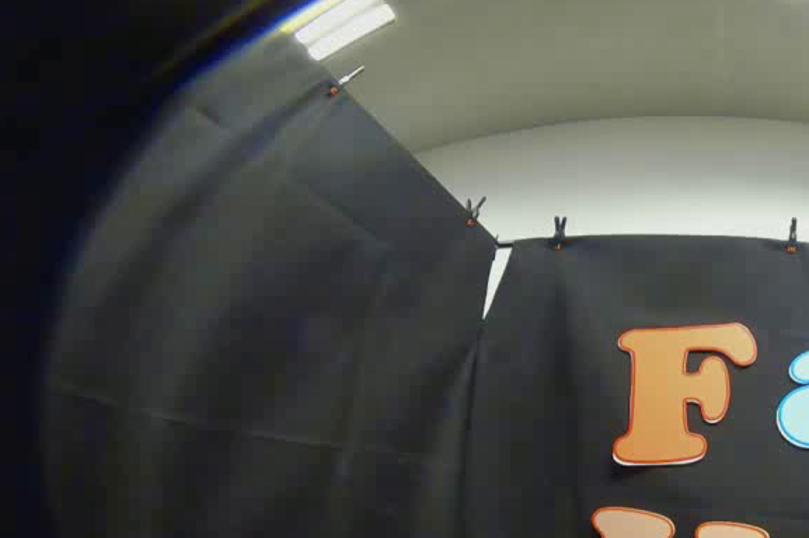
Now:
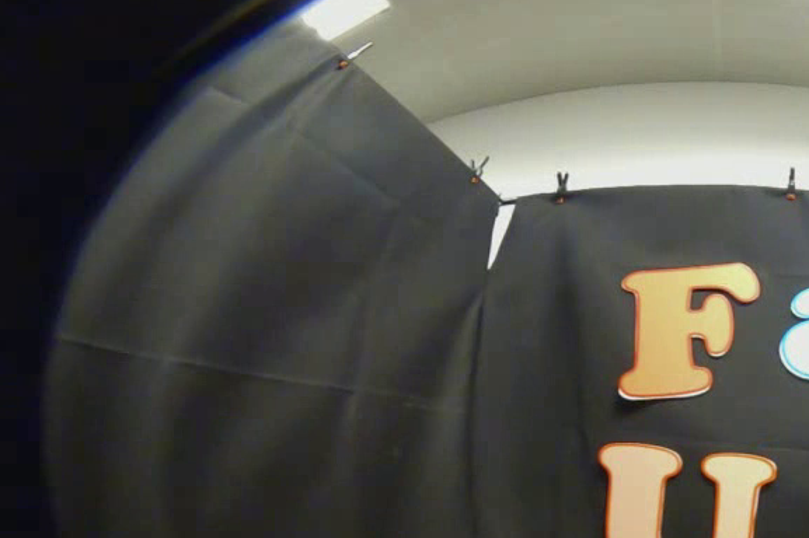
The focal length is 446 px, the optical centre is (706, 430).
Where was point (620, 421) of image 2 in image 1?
[614, 485]
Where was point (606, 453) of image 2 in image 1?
[599, 516]
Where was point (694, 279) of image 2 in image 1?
[691, 339]
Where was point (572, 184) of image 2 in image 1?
[570, 229]
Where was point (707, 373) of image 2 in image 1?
[702, 440]
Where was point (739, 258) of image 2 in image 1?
[737, 317]
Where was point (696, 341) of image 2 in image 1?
[691, 405]
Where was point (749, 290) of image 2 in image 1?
[746, 353]
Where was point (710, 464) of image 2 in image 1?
[703, 532]
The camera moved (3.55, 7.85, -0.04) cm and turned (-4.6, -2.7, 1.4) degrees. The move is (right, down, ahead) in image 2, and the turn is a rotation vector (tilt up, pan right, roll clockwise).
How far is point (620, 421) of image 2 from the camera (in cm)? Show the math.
In image 1: (614, 485)
Lens distortion: too large to triangulate
Estimated depth ≈ 92.3 cm
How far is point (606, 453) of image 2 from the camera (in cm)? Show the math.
In image 1: (599, 516)
Lens distortion: too large to triangulate
Estimated depth ≈ 90.8 cm
